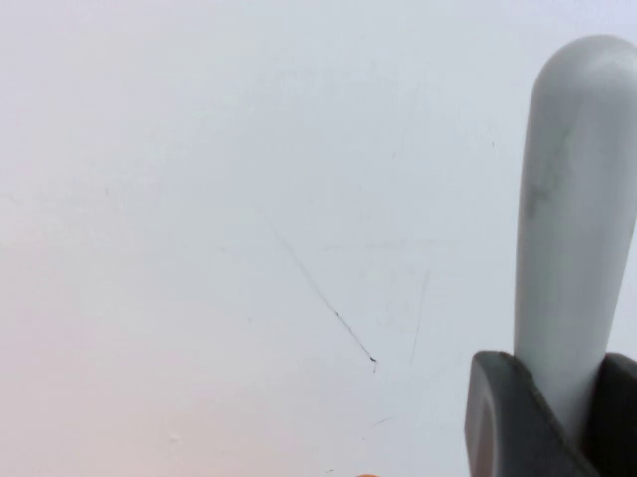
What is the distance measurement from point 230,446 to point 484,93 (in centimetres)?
21.9

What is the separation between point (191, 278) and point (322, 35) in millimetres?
123

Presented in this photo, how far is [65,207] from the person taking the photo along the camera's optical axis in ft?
0.778

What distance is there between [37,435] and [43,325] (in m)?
0.047

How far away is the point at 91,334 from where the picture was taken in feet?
0.831

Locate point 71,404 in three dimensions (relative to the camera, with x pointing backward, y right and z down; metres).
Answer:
(-0.255, -0.102, 0.067)

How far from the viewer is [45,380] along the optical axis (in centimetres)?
24.9

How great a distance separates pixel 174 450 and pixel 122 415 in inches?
1.40

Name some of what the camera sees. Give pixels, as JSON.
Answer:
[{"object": "grey handle", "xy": [577, 220]}]

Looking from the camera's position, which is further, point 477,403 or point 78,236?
point 78,236

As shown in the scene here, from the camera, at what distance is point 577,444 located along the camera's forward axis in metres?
0.113

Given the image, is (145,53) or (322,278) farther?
(322,278)

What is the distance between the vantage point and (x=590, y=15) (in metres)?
0.317

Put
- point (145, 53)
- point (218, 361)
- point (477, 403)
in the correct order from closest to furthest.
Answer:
point (477, 403), point (145, 53), point (218, 361)

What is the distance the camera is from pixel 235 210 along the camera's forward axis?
268mm

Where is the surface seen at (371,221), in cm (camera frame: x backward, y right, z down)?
(-29.8, 2.8, -1.3)

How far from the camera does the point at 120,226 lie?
0.246 m

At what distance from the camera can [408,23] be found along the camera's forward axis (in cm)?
28.2
